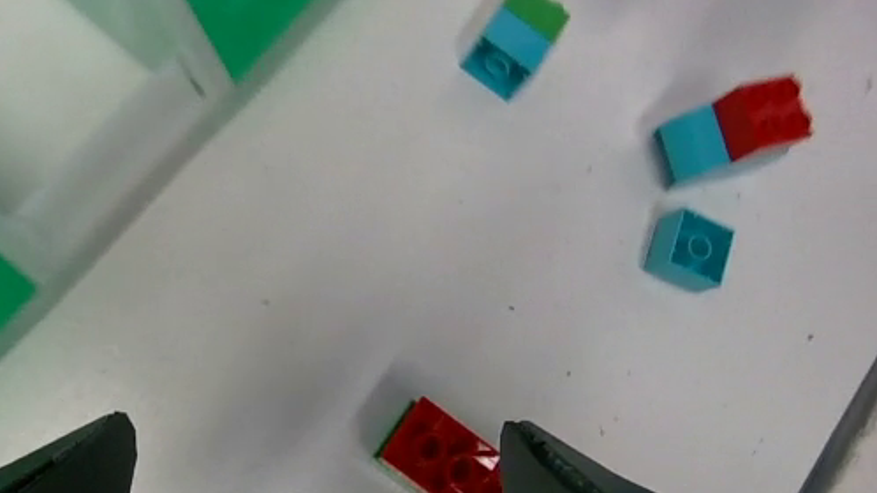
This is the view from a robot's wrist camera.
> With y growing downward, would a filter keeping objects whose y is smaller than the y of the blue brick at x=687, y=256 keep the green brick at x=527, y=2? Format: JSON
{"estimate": "yes"}
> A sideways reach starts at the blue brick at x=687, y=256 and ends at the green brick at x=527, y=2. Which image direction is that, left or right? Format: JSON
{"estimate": "left"}
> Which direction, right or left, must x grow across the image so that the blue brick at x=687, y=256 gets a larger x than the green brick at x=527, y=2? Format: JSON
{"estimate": "right"}
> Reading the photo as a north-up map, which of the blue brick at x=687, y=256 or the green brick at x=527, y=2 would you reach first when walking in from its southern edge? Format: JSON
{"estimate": "the blue brick"}
